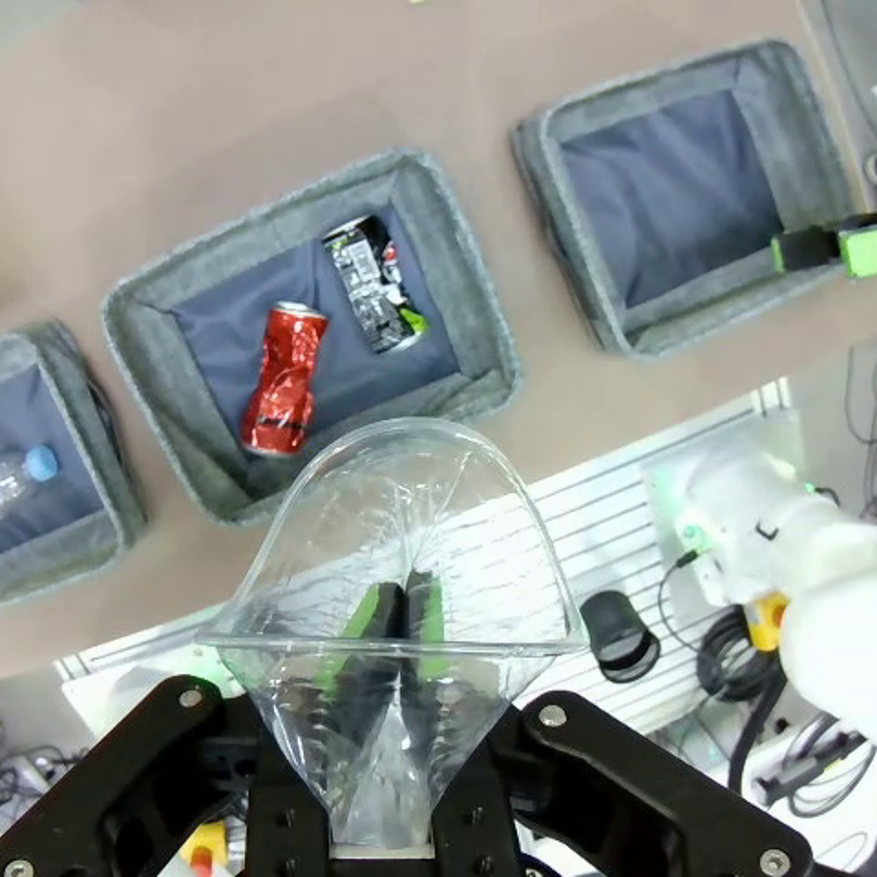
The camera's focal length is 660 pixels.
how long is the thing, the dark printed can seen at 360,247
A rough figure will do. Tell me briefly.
around 11 cm

